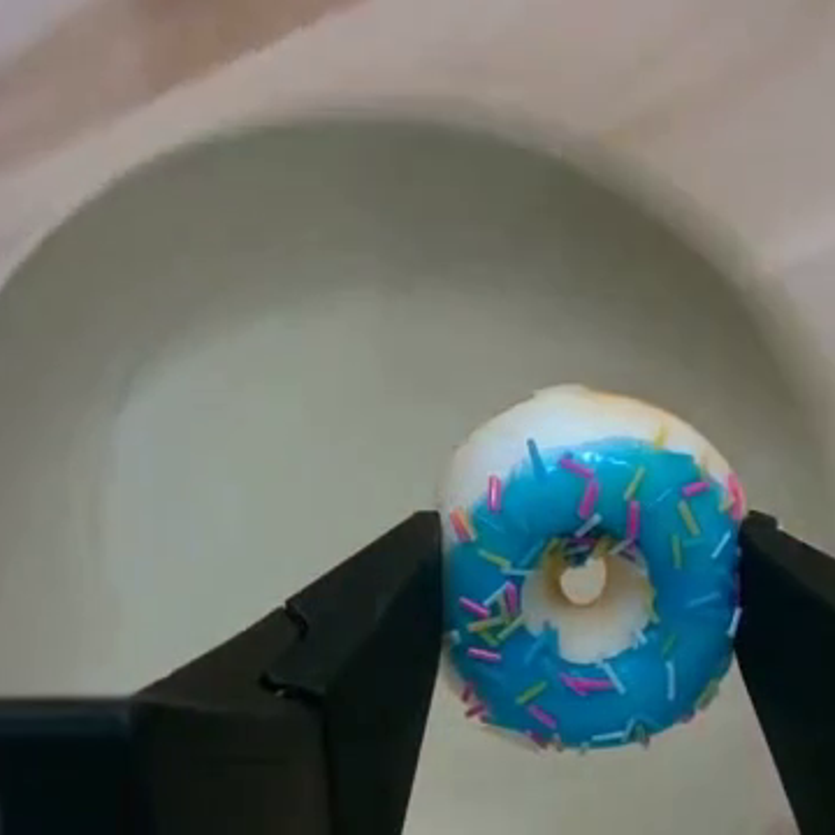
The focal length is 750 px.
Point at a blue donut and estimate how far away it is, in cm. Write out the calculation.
Position in the image: (613, 497)
Endpoints: (592, 444), (592, 748)
Size in pixels = 748 − 444 = 304 px
Physical size ≈ 3.7 cm
Distance = focal length × physical size ÷ size in pixels = 750 × 3.7 ÷ 304 = 9.1 cm
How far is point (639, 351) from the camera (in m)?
0.163
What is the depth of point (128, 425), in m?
0.164
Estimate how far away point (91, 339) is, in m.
0.155
